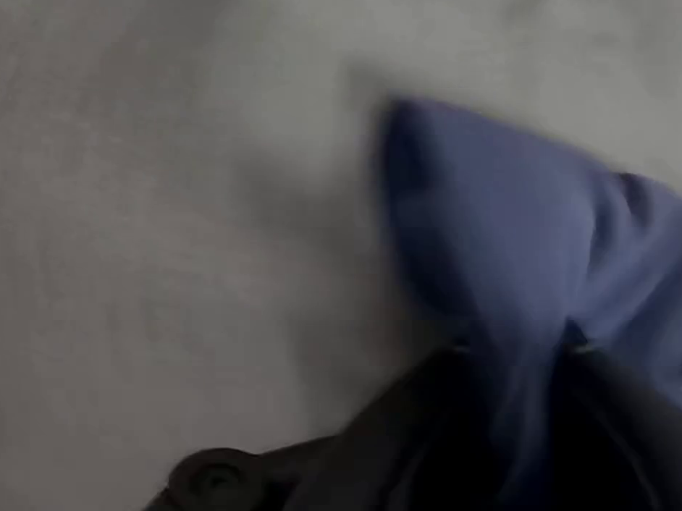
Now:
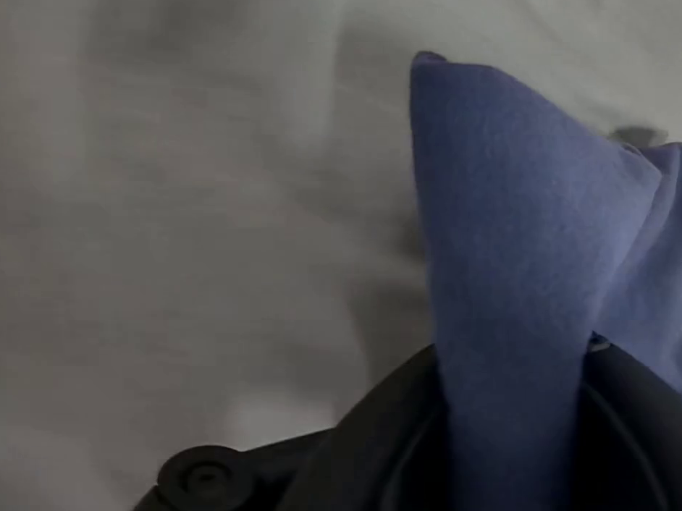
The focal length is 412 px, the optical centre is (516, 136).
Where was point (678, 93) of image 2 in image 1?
out of view
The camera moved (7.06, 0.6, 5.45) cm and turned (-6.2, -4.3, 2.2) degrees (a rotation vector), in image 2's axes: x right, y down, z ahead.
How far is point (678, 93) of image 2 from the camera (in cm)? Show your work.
Same point in image 1: out of view, so can't triangulate
Depth by eye: about 26.8 cm
